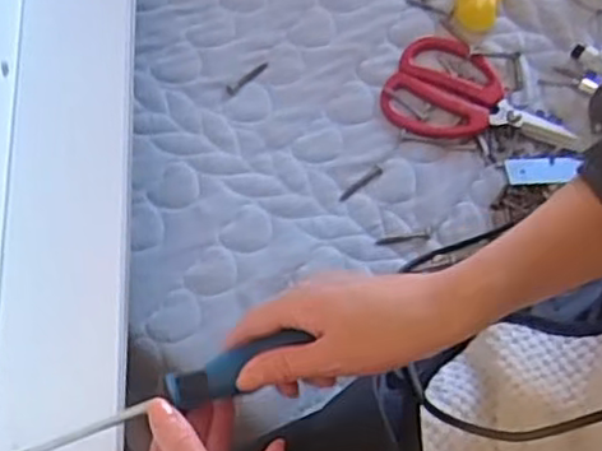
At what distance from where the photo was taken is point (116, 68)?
86.0 centimetres

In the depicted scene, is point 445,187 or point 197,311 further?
point 445,187

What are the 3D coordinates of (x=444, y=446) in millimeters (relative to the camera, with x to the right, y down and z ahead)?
(79, 122, 470)

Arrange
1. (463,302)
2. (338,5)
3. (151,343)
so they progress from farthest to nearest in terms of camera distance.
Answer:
1. (338,5)
2. (151,343)
3. (463,302)

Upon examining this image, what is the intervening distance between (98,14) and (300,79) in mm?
238

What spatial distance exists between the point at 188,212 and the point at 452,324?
276 millimetres

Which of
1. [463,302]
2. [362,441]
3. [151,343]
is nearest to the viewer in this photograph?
[463,302]

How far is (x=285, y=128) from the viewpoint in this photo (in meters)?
0.689

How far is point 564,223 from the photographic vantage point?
43.6cm

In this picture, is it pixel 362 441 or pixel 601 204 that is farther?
pixel 362 441

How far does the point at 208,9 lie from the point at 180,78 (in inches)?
2.74

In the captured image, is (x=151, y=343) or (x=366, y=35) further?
(x=366, y=35)

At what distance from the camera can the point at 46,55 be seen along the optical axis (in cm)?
83.0

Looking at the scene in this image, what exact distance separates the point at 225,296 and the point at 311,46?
229 millimetres

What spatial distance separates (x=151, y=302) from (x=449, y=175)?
25.0cm

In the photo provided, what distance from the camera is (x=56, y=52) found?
0.833 metres

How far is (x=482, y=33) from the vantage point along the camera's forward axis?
2.391 feet

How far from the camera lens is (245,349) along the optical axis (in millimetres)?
480

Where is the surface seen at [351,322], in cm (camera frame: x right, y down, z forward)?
(2.6, 5.1, 44.4)

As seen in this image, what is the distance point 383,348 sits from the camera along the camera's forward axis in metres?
0.440

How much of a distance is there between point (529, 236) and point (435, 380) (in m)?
0.110

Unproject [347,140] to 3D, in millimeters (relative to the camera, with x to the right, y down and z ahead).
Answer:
(36, -64, 690)

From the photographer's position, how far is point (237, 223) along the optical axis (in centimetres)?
65.1
